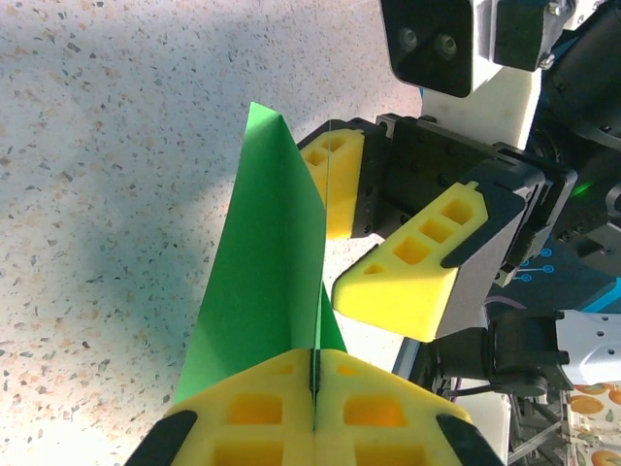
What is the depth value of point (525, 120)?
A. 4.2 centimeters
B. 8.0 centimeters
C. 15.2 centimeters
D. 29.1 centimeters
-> C.
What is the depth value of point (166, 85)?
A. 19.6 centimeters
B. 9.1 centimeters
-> A.
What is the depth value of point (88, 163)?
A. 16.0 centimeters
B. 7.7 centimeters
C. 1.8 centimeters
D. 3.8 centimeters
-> A.
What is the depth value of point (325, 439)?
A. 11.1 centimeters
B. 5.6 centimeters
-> B.
